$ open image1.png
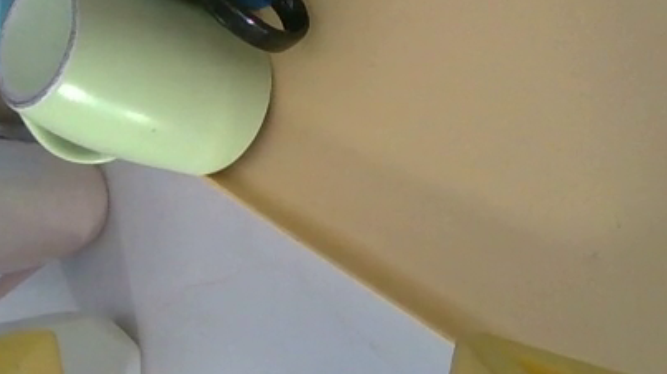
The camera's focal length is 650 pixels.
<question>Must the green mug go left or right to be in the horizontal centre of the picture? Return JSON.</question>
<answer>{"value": "right"}</answer>
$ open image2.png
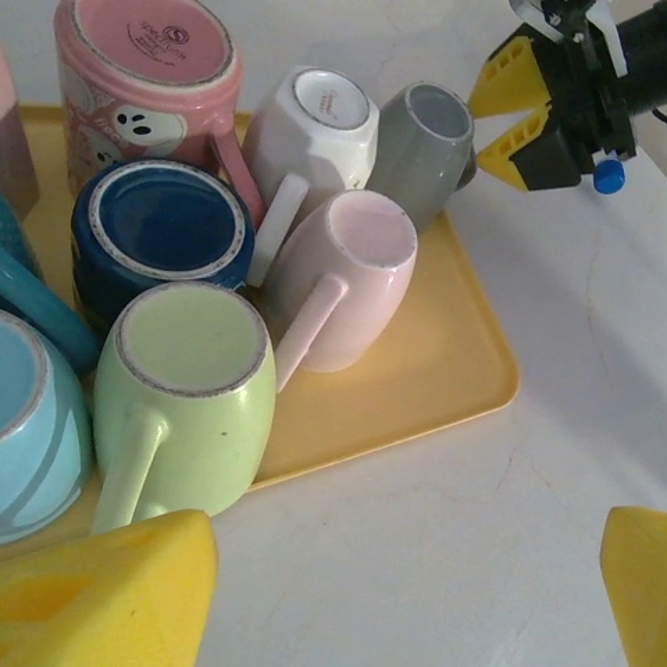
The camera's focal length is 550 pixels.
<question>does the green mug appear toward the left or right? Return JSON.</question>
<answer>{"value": "left"}</answer>
